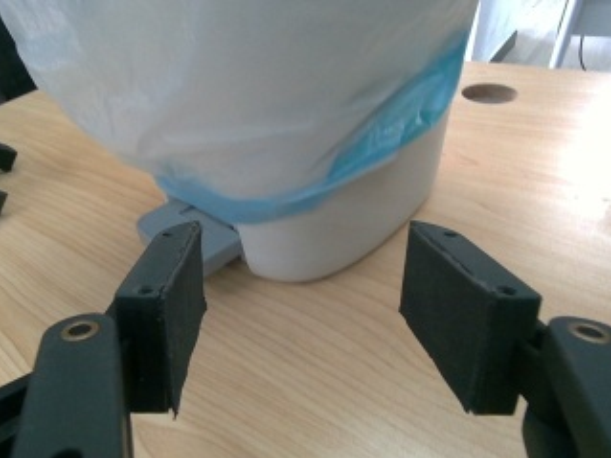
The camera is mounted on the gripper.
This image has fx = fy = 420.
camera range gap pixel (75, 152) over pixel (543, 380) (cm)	33
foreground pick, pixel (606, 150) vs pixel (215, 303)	pixel (215, 303)
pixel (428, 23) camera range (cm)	16
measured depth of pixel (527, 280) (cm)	24
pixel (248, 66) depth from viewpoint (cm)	14
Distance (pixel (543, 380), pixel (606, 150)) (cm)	33
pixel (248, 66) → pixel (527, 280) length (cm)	19
